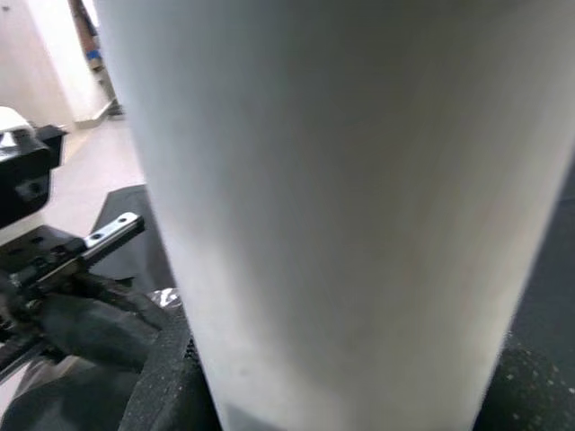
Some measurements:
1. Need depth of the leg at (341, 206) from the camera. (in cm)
4.4 centimetres
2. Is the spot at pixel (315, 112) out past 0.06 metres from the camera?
No
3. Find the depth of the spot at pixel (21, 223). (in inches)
6.3 inches
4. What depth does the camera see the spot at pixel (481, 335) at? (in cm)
5.7 centimetres
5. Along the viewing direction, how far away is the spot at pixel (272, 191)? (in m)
0.044 metres
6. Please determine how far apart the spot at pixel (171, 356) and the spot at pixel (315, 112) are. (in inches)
2.0 inches
